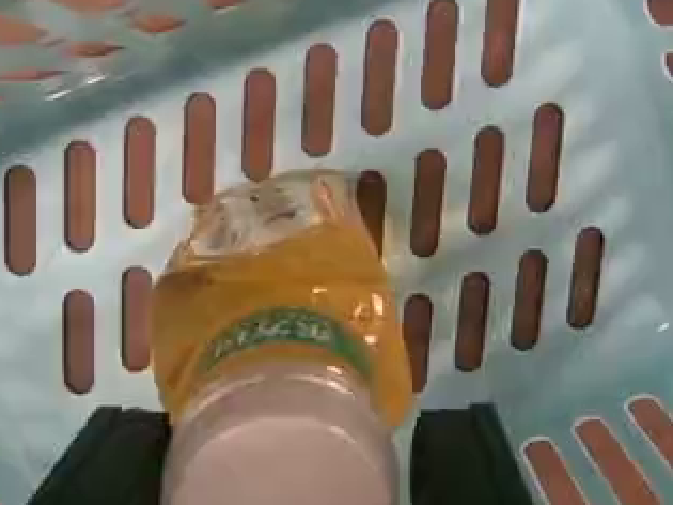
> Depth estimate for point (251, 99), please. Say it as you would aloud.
Two hundred seventy-five millimetres.
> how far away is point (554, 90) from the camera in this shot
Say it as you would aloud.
Two hundred seventy-eight millimetres.
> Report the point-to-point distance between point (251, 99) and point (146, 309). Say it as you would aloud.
Eighty-two millimetres.
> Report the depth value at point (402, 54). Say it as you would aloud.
Two hundred seventy-three millimetres.
